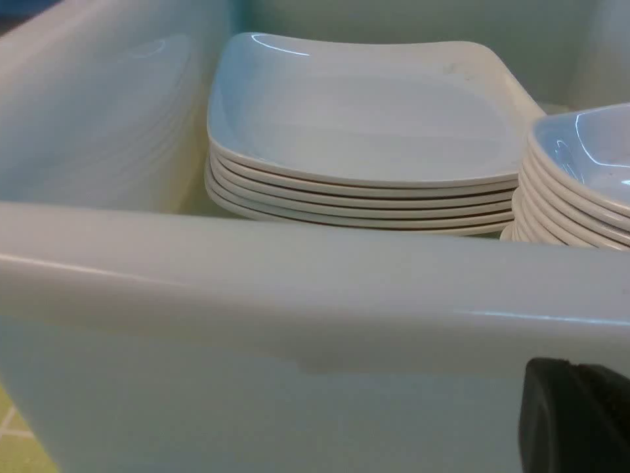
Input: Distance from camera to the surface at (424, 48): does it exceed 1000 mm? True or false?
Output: false
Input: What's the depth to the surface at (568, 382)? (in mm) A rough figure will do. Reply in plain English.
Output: The estimated depth of the surface at (568, 382) from the camera is 99 mm.
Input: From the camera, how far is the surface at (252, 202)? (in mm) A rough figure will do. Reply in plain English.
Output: The camera is separated from the surface at (252, 202) by 353 mm.
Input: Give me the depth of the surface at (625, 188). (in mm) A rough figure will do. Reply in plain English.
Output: The estimated depth of the surface at (625, 188) from the camera is 314 mm.
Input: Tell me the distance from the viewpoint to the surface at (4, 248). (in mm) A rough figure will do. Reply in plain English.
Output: The distance between the lens and the surface at (4, 248) is 145 mm.
